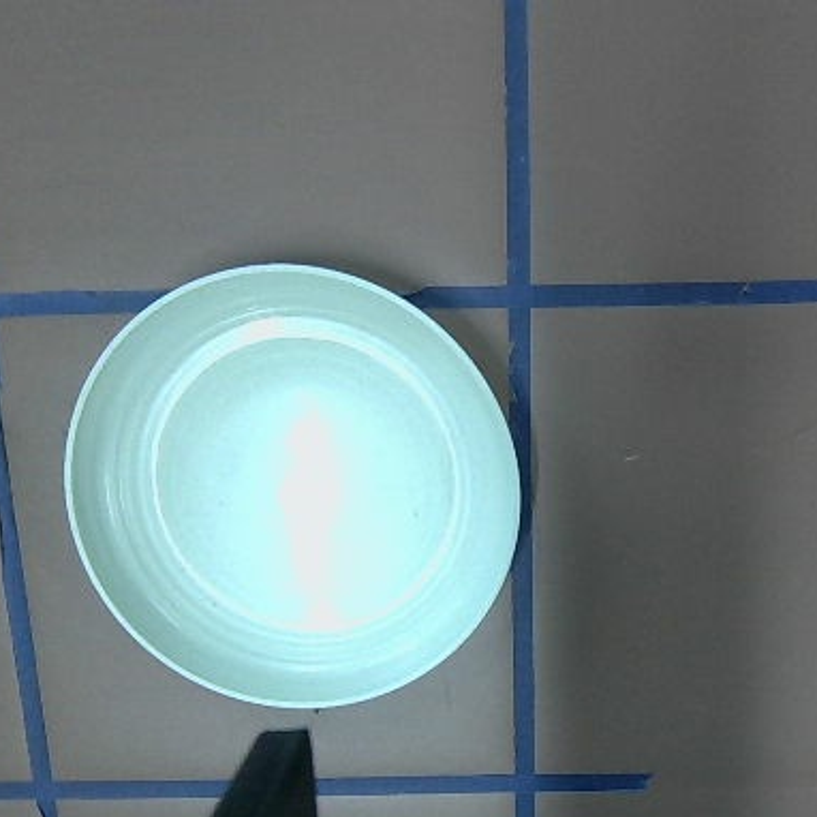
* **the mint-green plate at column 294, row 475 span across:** 19.9cm.
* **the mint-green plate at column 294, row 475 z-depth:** 45.3cm.
